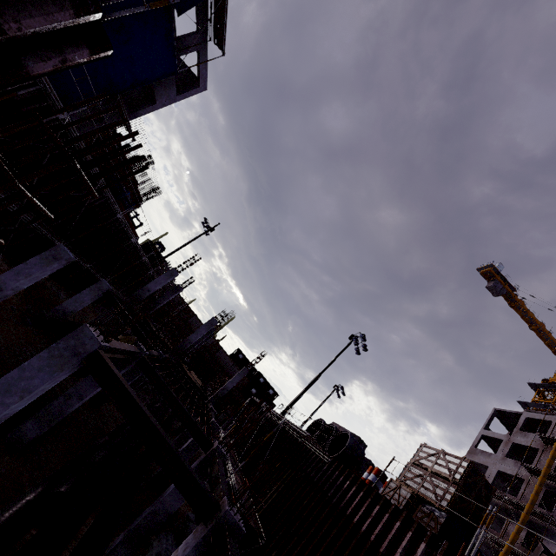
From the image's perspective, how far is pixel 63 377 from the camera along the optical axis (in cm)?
617

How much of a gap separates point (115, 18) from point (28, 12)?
14949mm

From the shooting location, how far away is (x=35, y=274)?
35.0ft

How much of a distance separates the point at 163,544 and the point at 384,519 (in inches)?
271

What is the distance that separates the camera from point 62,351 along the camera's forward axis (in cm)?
591

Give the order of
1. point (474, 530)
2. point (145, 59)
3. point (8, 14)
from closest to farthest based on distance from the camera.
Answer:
point (8, 14) < point (474, 530) < point (145, 59)

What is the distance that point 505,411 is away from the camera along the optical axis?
37844 mm

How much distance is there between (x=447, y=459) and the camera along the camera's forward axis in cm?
975

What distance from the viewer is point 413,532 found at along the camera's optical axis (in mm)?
7488

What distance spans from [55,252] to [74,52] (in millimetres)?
9353

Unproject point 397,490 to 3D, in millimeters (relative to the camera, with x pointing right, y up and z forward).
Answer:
(4270, -7593, 9938)

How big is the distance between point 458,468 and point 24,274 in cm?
1676

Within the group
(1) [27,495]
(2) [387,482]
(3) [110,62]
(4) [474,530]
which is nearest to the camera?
(1) [27,495]

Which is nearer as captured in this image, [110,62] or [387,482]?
[387,482]

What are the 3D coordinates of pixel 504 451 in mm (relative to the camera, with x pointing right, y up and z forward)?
(27068, -20729, 33250)

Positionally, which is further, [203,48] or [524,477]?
[524,477]

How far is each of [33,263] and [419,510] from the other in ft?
53.3

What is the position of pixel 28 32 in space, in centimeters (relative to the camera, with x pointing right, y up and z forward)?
(-322, 316, 358)

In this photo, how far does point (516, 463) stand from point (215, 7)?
50.9 m

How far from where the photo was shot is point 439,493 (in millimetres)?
8969

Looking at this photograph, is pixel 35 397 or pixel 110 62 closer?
pixel 35 397

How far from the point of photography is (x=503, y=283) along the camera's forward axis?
5156cm

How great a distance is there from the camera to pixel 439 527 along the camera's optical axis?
8.27 meters
